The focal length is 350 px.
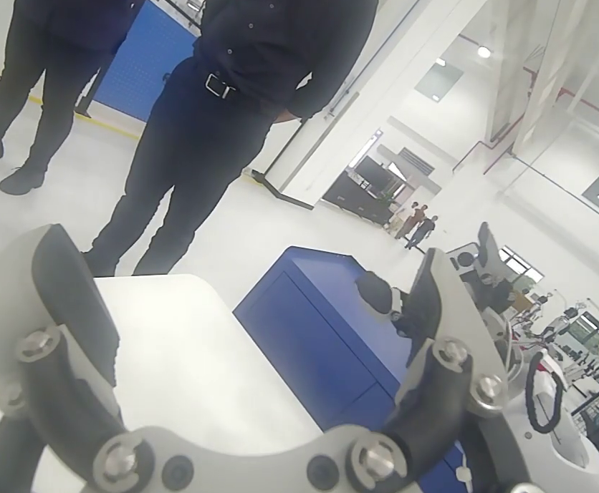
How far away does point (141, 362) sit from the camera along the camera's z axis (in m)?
0.450

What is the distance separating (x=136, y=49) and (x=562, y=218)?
6606 mm

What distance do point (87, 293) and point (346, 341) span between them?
2.088 ft

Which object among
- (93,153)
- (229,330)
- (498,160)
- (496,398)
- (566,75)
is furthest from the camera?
(498,160)

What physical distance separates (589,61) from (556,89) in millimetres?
599

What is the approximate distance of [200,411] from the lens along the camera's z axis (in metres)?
0.461

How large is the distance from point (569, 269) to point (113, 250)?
667.6 cm

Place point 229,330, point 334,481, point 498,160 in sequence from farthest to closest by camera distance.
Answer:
1. point 498,160
2. point 229,330
3. point 334,481

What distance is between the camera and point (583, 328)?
540.8 cm

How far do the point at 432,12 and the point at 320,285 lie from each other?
4166 mm

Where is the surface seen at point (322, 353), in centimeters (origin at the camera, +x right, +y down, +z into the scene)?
(4.6, 21.3, 70.0)

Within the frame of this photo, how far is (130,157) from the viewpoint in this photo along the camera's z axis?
2753mm

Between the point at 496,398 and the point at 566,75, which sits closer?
the point at 496,398

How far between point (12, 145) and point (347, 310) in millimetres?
2171

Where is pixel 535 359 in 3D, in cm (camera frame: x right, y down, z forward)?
(22.1, 10.6, 34.2)

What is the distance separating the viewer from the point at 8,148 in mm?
1719

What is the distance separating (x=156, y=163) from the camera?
3.552 ft

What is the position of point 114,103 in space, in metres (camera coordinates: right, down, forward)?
(-1.747, -1.361, 3.001)

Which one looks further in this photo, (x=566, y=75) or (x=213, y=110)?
(x=566, y=75)

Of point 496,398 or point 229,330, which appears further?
point 229,330

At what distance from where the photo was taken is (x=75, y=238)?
1.578m

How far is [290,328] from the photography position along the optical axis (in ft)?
2.406

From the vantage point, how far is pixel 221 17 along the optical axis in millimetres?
878
